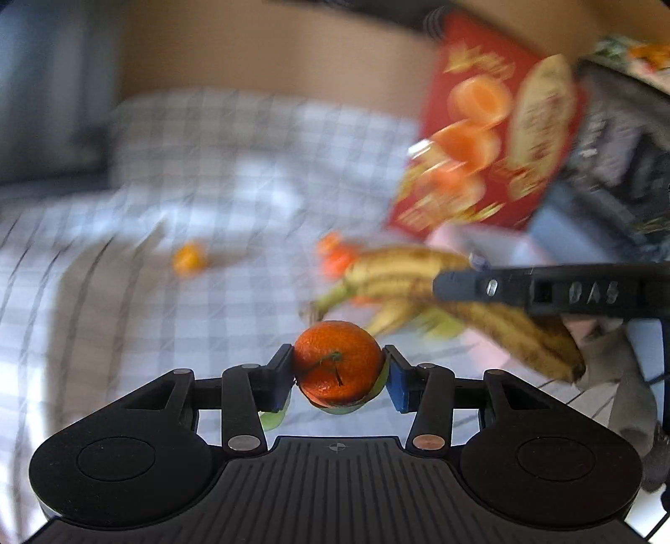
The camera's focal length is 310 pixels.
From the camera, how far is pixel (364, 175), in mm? 466 mm
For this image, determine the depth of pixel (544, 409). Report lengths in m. 0.065 m
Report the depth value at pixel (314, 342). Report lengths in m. 0.131 m
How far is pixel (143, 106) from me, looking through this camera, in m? 0.301 m
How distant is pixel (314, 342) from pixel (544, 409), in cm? 9.3 cm
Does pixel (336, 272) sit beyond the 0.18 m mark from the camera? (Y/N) Y
